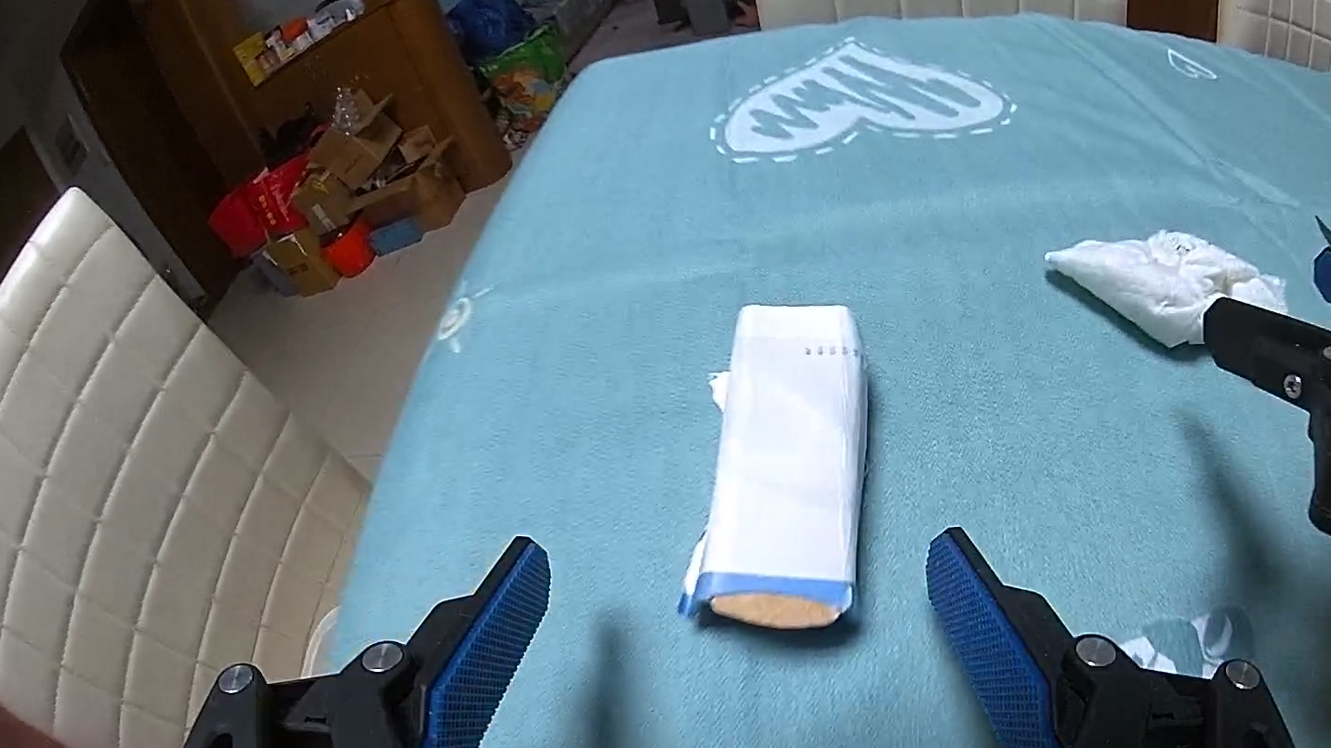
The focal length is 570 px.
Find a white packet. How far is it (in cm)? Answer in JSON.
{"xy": [790, 471], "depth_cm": 12.6}
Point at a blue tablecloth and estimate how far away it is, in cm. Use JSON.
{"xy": [1064, 202], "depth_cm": 20.4}
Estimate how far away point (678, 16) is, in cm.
262.9
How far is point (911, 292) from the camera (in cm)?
18.9
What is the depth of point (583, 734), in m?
0.12
